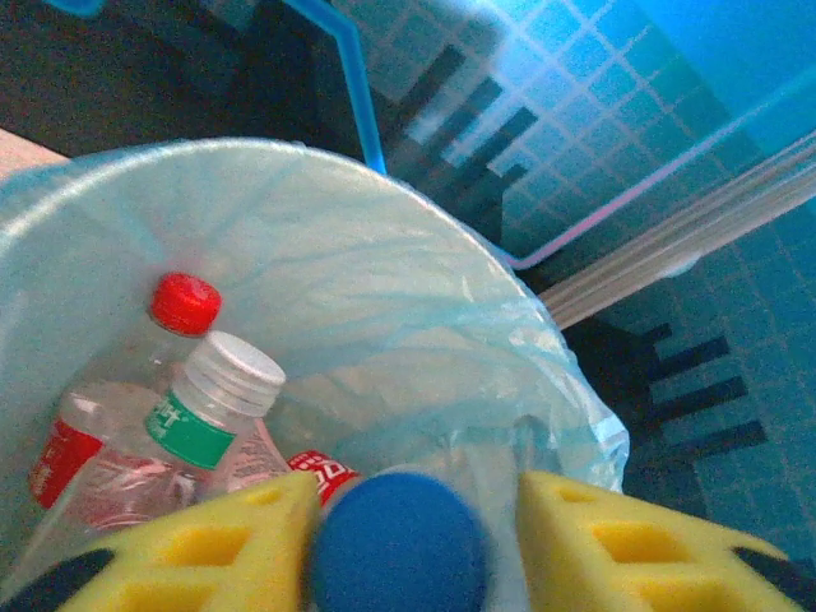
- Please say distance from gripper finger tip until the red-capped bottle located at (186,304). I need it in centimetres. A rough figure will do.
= 18
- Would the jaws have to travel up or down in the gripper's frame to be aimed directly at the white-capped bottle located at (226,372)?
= down
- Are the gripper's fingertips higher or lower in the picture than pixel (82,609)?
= higher
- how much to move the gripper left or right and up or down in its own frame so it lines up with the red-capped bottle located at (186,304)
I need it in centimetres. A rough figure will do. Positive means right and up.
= (-11, -3)
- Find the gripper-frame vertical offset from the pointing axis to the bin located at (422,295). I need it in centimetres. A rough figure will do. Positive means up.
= -4
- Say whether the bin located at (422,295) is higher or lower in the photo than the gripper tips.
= higher
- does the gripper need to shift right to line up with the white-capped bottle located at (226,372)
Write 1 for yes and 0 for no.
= 0
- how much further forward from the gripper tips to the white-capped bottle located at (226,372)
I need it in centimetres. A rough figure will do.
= 10
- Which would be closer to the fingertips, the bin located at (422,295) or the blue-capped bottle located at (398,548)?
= blue-capped bottle
